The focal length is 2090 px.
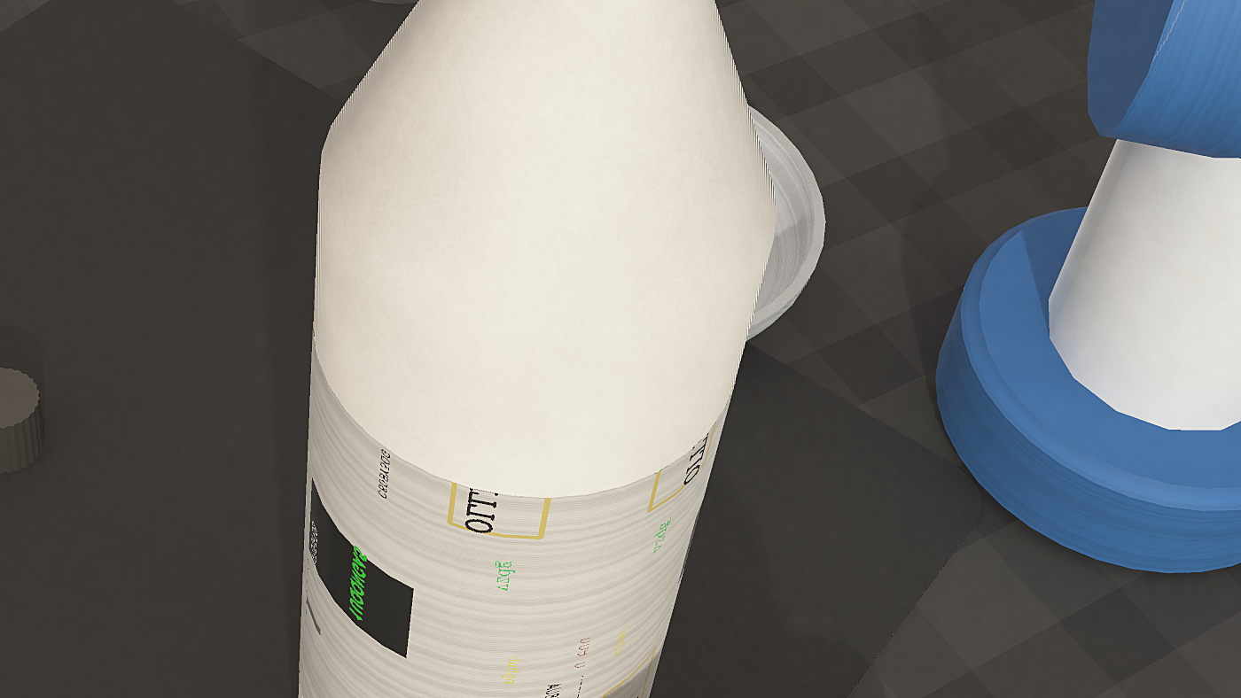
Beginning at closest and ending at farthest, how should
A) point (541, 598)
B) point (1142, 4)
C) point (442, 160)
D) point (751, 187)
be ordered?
point (442, 160), point (751, 187), point (541, 598), point (1142, 4)

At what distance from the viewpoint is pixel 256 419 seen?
54.2 centimetres

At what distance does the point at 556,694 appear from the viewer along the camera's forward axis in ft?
1.306

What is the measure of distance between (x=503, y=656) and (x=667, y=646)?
13.4 cm

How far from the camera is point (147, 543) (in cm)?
51.2

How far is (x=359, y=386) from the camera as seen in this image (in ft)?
1.139

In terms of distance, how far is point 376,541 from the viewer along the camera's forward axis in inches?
14.62

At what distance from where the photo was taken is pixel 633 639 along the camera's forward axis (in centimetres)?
40.0

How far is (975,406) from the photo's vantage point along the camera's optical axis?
0.547 metres

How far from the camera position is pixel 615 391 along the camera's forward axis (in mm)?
331

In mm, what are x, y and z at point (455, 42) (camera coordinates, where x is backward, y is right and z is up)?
(-309, -24, 45)

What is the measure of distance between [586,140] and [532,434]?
5.4cm

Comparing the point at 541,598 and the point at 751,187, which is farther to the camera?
the point at 541,598

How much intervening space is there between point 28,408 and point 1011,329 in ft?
0.825

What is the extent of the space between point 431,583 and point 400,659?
0.028m

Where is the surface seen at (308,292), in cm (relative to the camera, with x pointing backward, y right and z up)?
(-57.3, -8.5, 1.5)

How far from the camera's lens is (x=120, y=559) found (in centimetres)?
50.8

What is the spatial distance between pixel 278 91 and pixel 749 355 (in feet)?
0.540

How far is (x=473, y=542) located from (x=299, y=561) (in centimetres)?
16.6

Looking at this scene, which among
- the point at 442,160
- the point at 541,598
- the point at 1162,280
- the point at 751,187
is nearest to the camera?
the point at 442,160

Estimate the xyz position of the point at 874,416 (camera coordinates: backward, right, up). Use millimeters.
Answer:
(-572, 69, -19)

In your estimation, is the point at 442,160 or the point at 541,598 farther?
the point at 541,598
